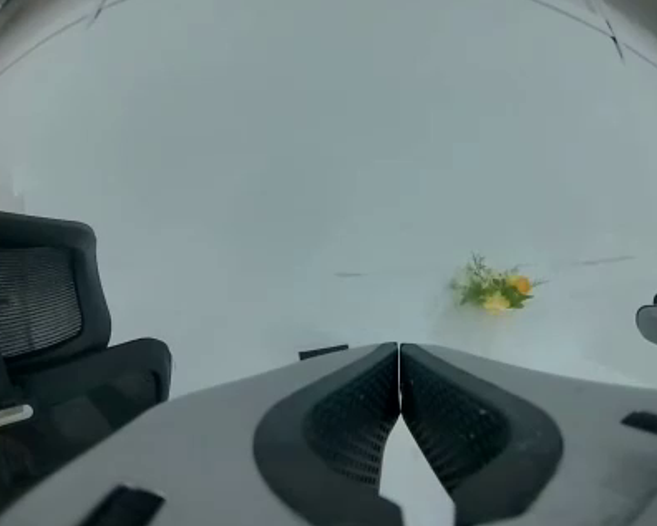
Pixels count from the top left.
| range to the point at (458,163) | 54.2 centimeters |
| the point at (576,15) camera depth | 41.8 centimeters |
| the point at (234,126) observed depth | 60.6 centimeters |
| the point at (234,126) to the point at (264,317) dist | 48.3 centimeters |
| spatial distance the point at (576,15) to the point at (510,98) | 82.1 centimeters |
